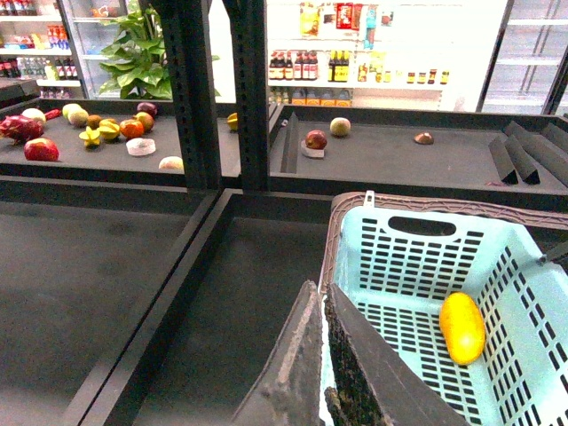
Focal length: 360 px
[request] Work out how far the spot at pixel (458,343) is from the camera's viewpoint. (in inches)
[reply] 20.9in.
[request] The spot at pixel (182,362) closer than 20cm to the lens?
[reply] No.
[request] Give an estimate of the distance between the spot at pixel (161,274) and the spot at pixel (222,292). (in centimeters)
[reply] 12.0cm.
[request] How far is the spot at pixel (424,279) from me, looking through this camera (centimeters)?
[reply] 61.4cm.
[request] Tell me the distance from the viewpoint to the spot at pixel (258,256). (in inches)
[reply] 30.6in.
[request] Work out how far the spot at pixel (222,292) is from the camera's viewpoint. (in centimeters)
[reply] 68.0cm.
